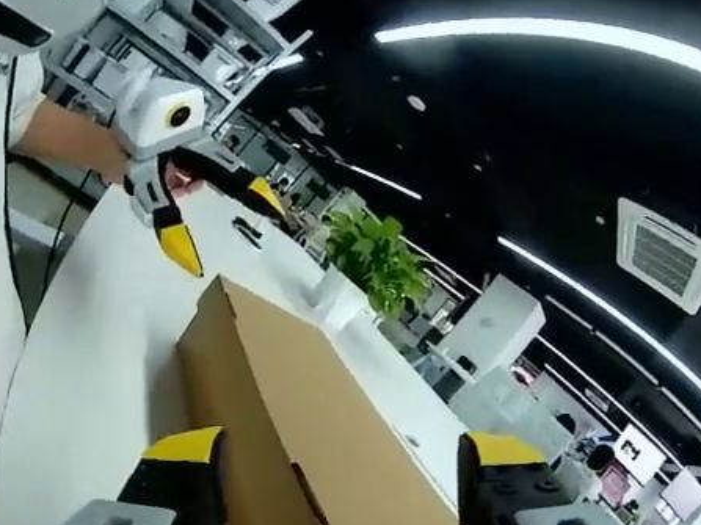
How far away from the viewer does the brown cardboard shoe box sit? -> about 0.130 metres
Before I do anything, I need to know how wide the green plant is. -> about 0.184 metres
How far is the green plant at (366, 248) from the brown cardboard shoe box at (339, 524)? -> about 0.734 metres
